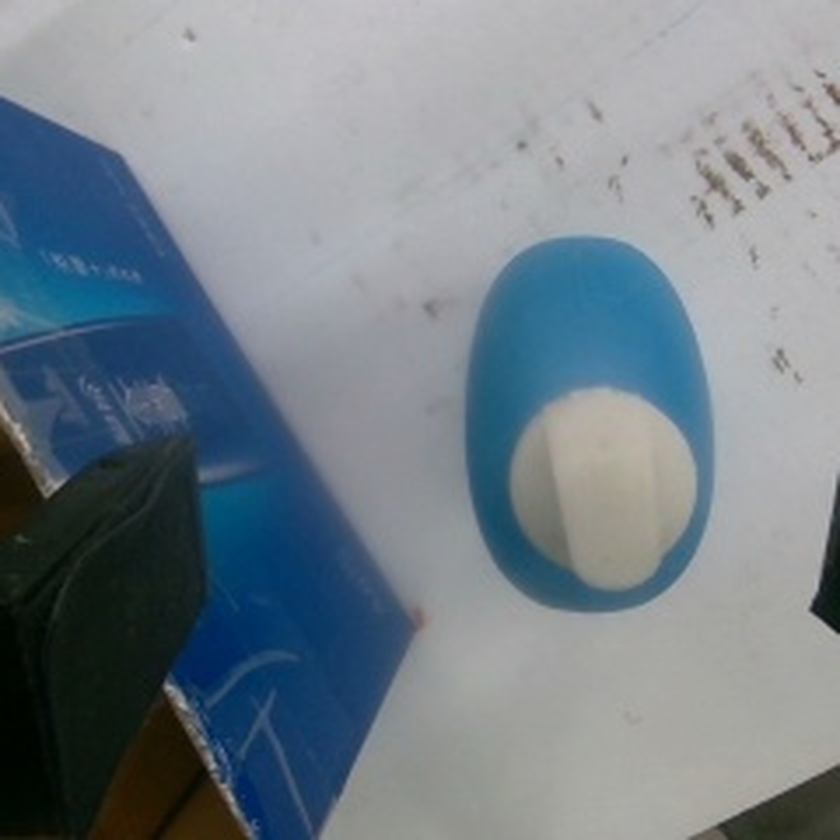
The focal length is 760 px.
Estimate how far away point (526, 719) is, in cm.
33.5
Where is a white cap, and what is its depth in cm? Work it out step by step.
Pixel: (600, 463)
Edge pixels: (525, 429), (677, 534)
Apparent span = √((677 − 525)² + (534 − 429)²) = 185 px
Physical span ≈ 3.2 cm
Distance = focal length × physical span / apparent span = 760 × 3.2 / 185 = 13.1 cm
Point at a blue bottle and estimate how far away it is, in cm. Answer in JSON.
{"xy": [586, 397], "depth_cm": 13.7}
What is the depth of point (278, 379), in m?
0.332
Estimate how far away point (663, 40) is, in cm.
30.3
